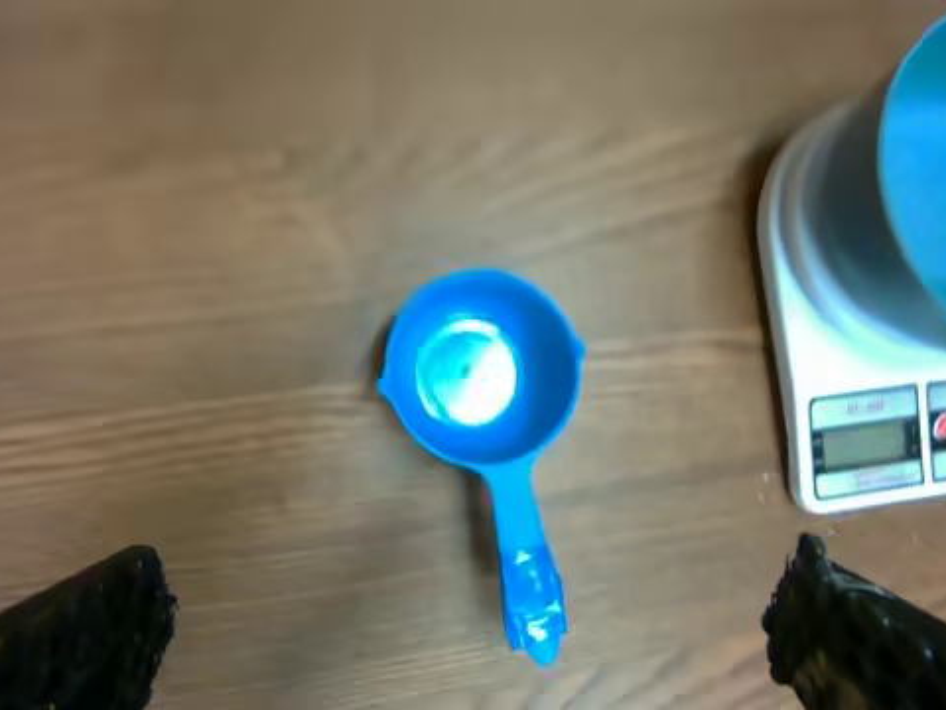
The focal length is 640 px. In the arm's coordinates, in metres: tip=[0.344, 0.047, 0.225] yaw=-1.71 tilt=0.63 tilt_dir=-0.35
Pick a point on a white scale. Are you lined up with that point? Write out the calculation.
White scale: pixel (907, 415)
Spot straight below the gripper: (410, 495)
Gap right in the picture ~ 0.273 m
Gap up in the picture ~ 0.042 m
Picture right, in the arm's axes = (cos(yaw), sin(yaw)) = (cos(-1.71), sin(-1.71)) = (-0.139, -0.990)
Picture up, in the arm's axes = (-sin(yaw), cos(yaw)) = (0.990, -0.139)
Move = gap right * picture right + gap up * picture up = 0.273 * (-0.139, -0.990) + 0.042 * (0.990, -0.139) = (0.004, -0.276) m
Target = tip + move = (0.344, 0.047) + (0.004, -0.276) = (0.348, -0.229) m
Distance to move = sqrt(0.004**2 + (-0.276)**2) = 0.276 m
Lined up (within 0.02 m)? 0.276 >= 0.02, so no
